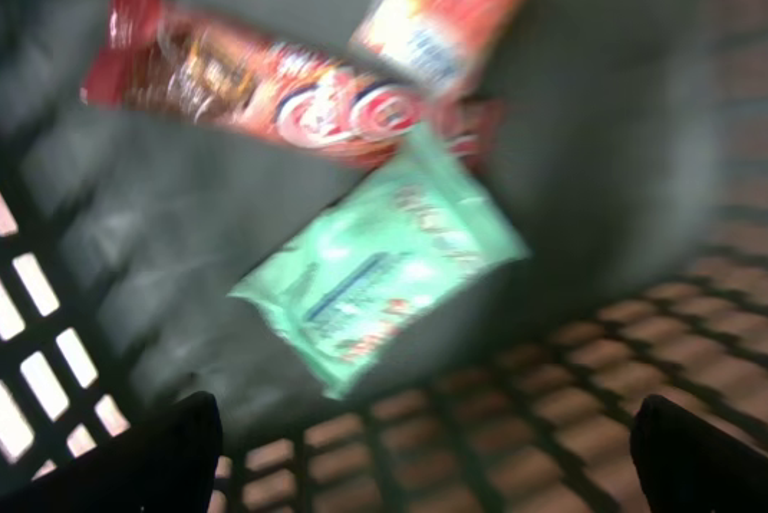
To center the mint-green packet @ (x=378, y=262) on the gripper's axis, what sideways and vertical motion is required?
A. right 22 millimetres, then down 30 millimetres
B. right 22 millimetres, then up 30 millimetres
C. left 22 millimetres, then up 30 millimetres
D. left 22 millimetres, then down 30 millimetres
D.
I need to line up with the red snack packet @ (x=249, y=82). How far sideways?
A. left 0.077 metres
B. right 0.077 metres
A.
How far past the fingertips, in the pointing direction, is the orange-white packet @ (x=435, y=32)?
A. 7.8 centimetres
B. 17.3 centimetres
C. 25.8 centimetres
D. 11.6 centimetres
B.
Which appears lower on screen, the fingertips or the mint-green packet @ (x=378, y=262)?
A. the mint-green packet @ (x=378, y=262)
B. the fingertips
B.
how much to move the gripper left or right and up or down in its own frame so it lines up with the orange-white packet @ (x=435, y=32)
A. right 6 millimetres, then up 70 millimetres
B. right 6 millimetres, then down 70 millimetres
A.
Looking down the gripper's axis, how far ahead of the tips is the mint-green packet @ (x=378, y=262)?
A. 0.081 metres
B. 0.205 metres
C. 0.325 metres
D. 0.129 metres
D.
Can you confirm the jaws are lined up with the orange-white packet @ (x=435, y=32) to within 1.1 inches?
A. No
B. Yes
A.
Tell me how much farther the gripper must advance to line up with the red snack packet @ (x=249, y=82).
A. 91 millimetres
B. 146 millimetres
B.
